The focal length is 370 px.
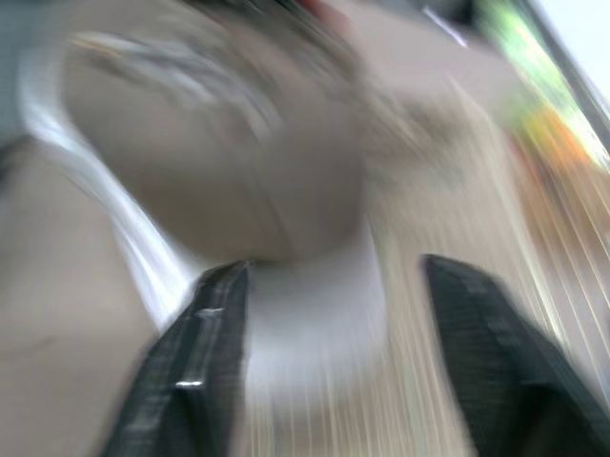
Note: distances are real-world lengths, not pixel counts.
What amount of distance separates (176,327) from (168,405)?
0.052ft

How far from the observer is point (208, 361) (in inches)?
2.50

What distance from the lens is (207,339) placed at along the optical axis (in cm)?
6.7

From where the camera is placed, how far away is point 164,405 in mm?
58

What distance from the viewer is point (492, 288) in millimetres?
78

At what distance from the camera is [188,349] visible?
0.216 ft

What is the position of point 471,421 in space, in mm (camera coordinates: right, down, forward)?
(33, 36, 71)

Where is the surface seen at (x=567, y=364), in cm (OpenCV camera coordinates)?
(4.6, 2.3, 6.3)

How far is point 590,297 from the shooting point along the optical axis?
0.42 m

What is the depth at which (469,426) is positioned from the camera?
72mm

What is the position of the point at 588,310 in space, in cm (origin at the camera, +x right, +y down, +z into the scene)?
(32.2, 8.8, 41.0)

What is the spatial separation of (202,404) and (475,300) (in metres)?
0.06

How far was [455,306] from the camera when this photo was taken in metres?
0.08

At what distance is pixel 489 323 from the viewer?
7.0cm
